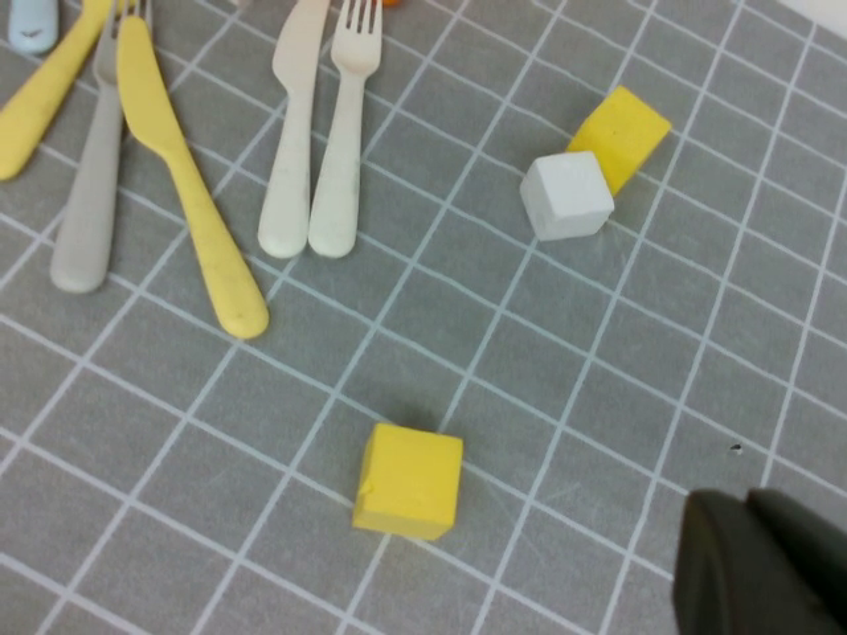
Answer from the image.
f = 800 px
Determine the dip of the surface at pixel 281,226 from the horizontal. 7°.
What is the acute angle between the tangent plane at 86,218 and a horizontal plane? 2°.
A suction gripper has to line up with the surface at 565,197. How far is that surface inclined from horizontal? 6°.
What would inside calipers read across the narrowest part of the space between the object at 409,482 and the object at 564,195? 0.131 meters.
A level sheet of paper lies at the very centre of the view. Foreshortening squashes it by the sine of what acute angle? 62°.
